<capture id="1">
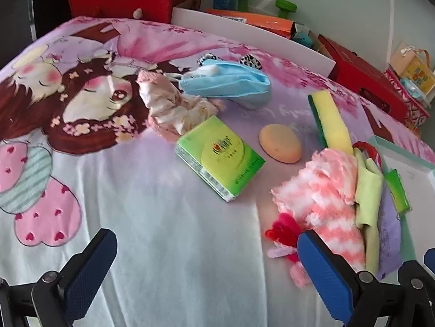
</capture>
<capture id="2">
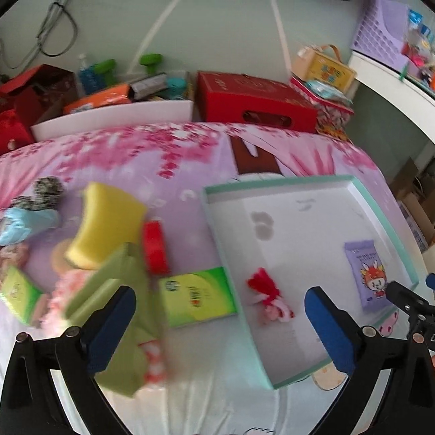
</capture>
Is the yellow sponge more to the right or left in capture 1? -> Right.
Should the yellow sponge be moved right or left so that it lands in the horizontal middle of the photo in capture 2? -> Right.
